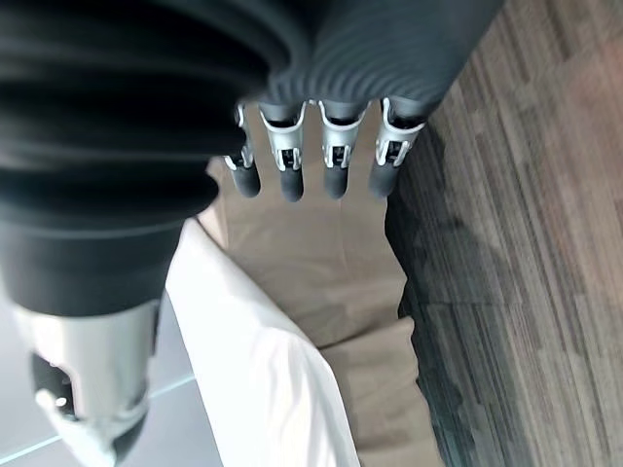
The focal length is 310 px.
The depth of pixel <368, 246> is 22.2 inches.
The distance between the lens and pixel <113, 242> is 2.4 inches.
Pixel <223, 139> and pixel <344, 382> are 21.7 inches apart.
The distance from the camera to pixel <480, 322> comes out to 26.9 inches.
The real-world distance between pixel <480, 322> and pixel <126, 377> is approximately 30.0 inches.
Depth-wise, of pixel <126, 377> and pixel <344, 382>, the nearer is pixel <126, 377>.
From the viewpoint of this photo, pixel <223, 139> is 2.6 inches away.
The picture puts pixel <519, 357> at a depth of 25.2 inches.
